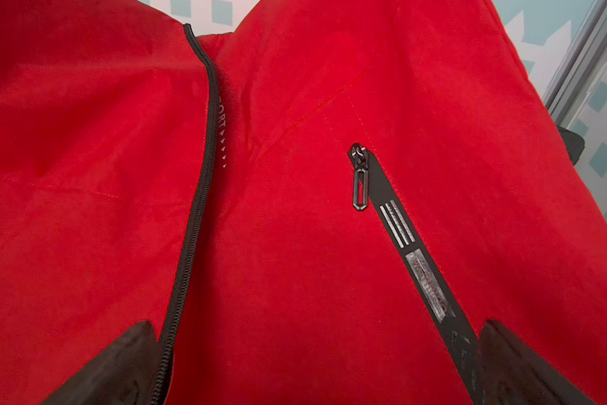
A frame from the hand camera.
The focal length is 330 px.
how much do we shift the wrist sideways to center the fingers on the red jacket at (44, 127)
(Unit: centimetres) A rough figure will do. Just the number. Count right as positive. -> -18
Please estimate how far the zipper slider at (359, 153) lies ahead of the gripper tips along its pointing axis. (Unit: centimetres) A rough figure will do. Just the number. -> 13
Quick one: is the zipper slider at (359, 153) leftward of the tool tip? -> no
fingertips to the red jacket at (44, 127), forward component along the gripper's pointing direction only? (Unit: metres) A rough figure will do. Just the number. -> 0.14
